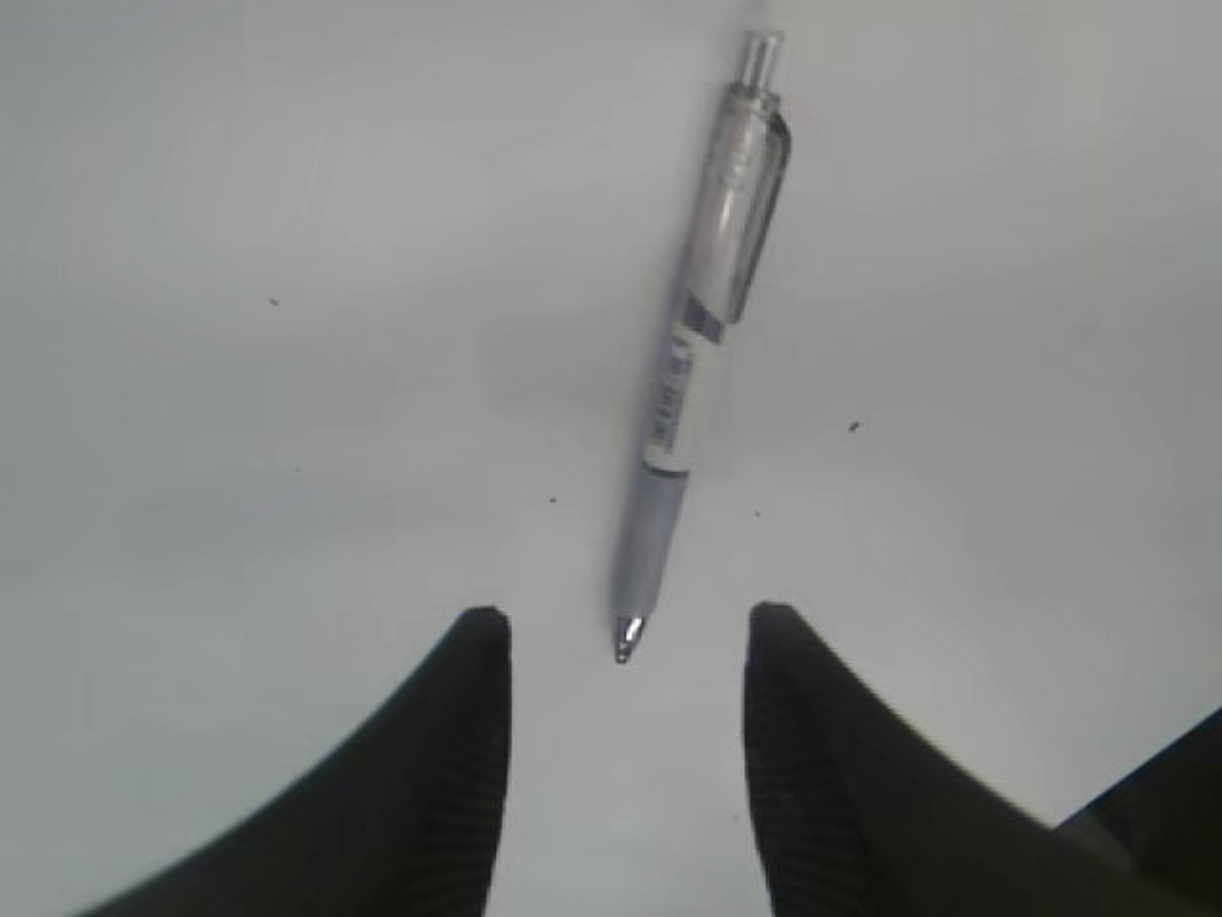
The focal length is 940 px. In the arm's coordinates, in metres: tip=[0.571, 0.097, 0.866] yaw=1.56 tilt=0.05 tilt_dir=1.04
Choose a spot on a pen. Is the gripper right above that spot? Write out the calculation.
Pen: pixel (697, 373)
Spot straight below the gripper: (606, 397)
Error right in the image ≈ 0.019 m
Error up in the image ≈ 0.008 m
Image right, in the arm's axes = (cos(yaw), sin(yaw)) = (cos(1.56), sin(1.56)) = (0.011, 1.000)
Image up, in the arm's axes = (-sin(yaw), cos(yaw)) = (-1.000, 0.011)
Move = error right × image right + error up × image up = 0.019 × (0.011, 1.000) + 0.008 × (-1.000, 0.011) = (-0.008, 0.019) m
Target = tip + move = (0.571, 0.097) + (-0.008, 0.019) = (0.563, 0.116) m
Length of the move = √((-0.008)² + 0.019²) = 0.021 m
Lined up (within 0.02 m)? 0.021 ≥ 0.02, so no
